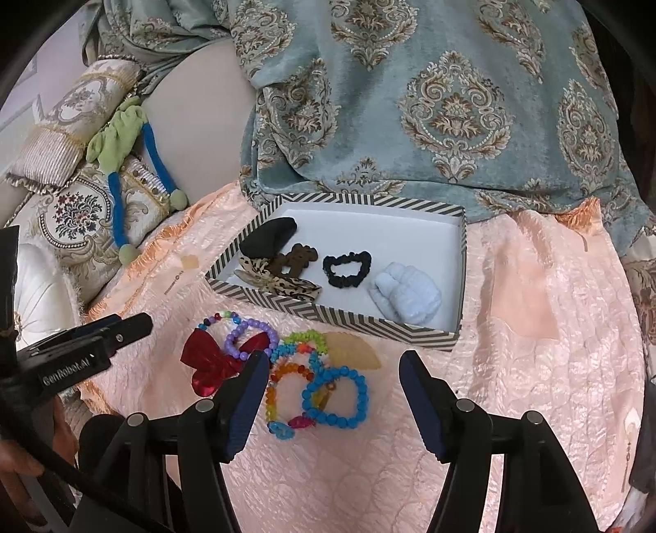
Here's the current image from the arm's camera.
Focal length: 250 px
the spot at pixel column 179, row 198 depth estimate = 0.714 meters
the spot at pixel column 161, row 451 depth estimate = 0.055 meters
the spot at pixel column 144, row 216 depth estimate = 0.612 meters
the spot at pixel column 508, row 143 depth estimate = 0.306 meters
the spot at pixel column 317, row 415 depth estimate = 0.203 meters
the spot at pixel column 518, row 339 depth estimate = 0.209 meters
